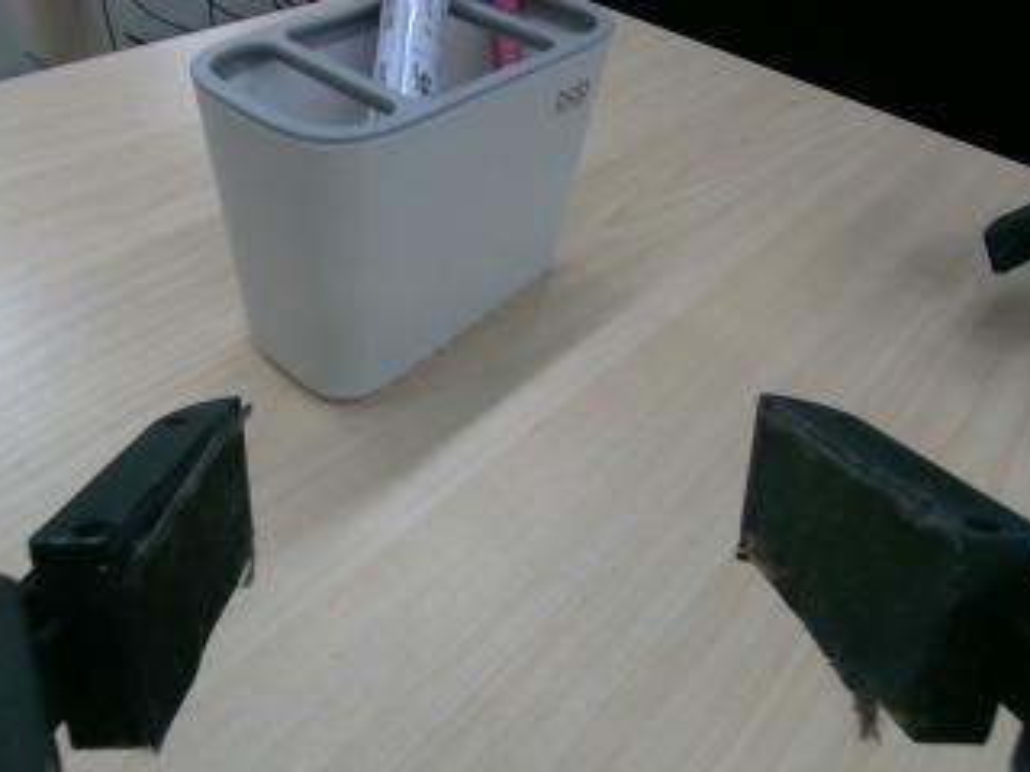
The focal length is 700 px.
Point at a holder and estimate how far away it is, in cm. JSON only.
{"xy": [407, 194], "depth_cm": 21.2}
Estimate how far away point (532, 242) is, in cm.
29.5
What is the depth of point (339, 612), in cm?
21.3
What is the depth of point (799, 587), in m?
0.09
